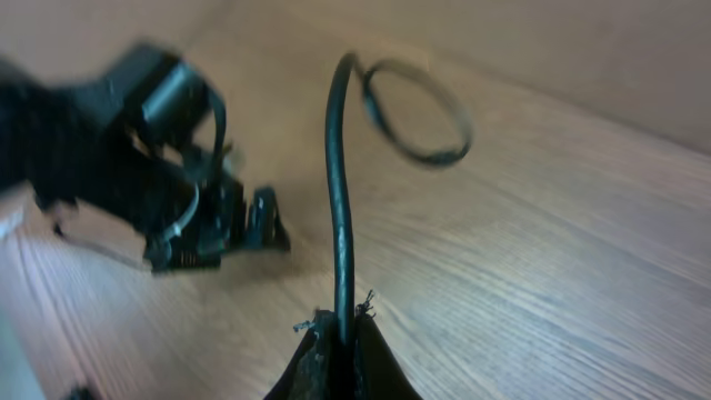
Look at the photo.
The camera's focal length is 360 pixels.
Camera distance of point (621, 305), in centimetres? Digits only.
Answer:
39.2
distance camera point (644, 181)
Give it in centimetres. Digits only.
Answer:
43.5
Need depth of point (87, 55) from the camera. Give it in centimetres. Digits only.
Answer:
68.4
